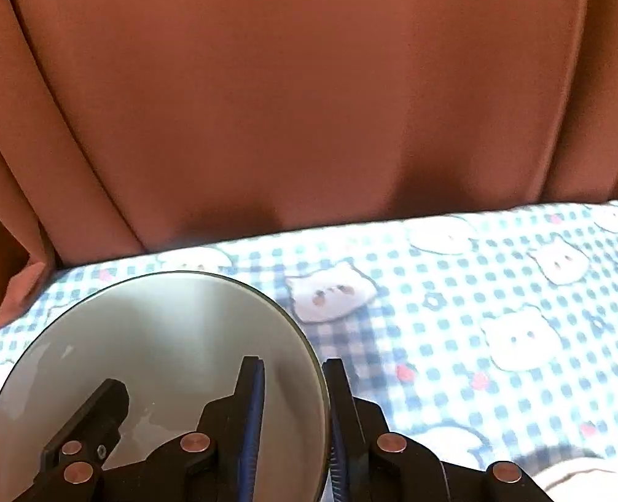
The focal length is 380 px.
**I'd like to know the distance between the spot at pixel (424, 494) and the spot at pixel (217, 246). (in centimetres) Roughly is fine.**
around 48 centimetres

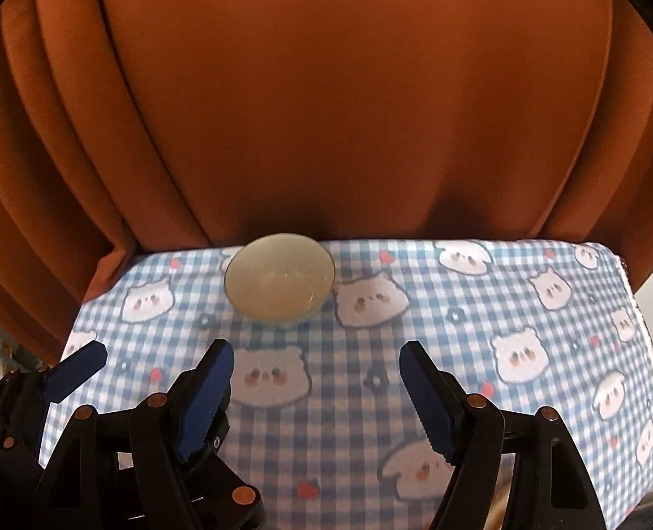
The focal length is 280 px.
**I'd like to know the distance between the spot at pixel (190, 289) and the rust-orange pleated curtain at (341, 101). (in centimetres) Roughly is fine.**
around 33 centimetres

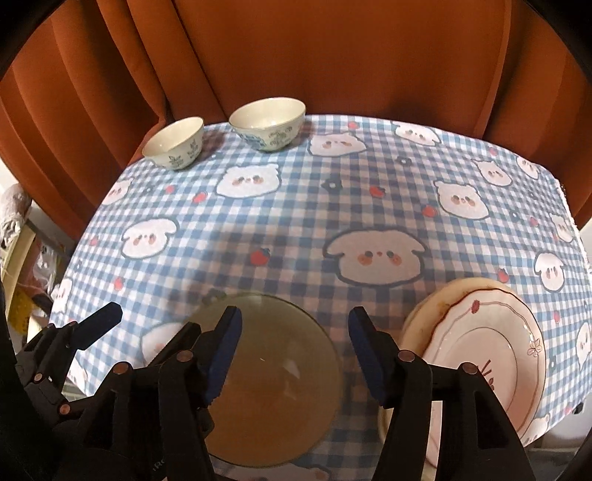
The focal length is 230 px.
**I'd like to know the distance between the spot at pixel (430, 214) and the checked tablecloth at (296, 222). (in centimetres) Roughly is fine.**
around 18 centimetres

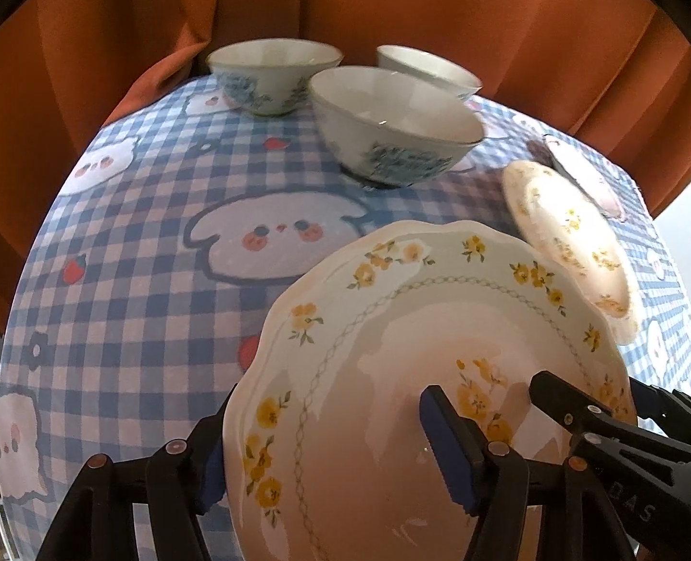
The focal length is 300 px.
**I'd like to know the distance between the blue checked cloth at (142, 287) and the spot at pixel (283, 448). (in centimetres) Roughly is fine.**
around 13 centimetres

